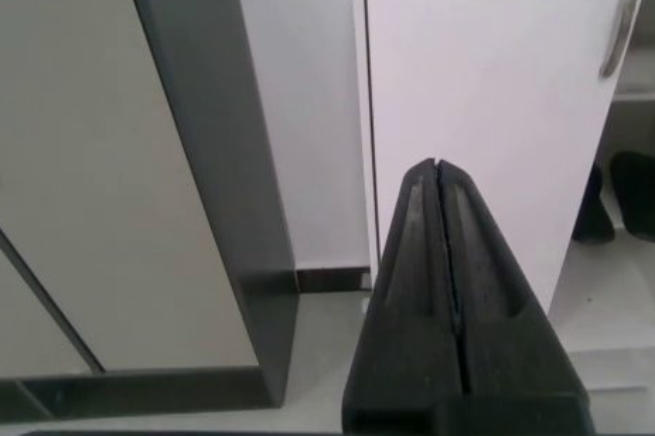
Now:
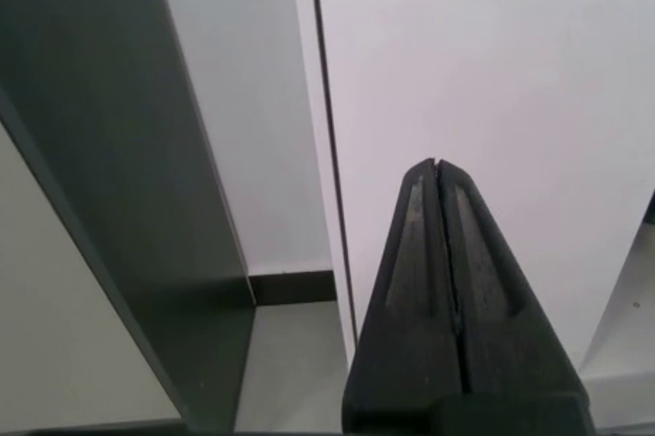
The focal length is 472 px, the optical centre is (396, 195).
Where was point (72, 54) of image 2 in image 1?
[220, 134]
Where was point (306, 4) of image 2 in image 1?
[367, 127]
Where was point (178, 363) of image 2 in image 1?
[259, 328]
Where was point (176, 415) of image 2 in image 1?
[256, 363]
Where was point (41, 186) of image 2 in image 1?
[208, 214]
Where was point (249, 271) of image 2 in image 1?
[296, 265]
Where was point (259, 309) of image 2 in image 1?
[302, 296]
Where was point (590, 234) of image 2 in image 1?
[536, 249]
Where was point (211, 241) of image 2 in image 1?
[276, 244]
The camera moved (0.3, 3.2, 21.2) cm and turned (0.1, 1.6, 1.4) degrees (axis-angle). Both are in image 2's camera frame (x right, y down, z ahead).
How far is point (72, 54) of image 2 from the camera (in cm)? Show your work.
Match in image 1: (220, 134)
Lens distortion: small
Without the rotation = (220, 134) rotated by (-0.1, -1.6, -1.4) degrees = (203, 139)
Parallax in x = 203 − 72 = 131 px
Pixels from centre = 203 − 396 = -193 px
Depth = (focal length × move right − pixels from centre × move ahead) / parallax = (472 × 0.3 − (-193) × 21.2) / 131 = (141.6 − (-4091.6)) / 131 = 4233.2 / 131 = 32.3 cm
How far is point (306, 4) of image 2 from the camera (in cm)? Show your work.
Match in image 1: (367, 127)
Lens distortion: small
Without the rotation = (367, 127) rotated by (-0.1, -1.6, -1.4) degrees = (352, 129)
Parallax in y = 129 − 4 = 125 px
Pixels from centre = 129 − 195 = -66 px
Depth = (focal length × move down − pixels from centre × move ahead) / parallax = (472 × 3.2 − (-66) × 21.2) / 125 = (1510.4 − (-1399.2)) / 125 = 2909.6 / 125 = 23.3 cm
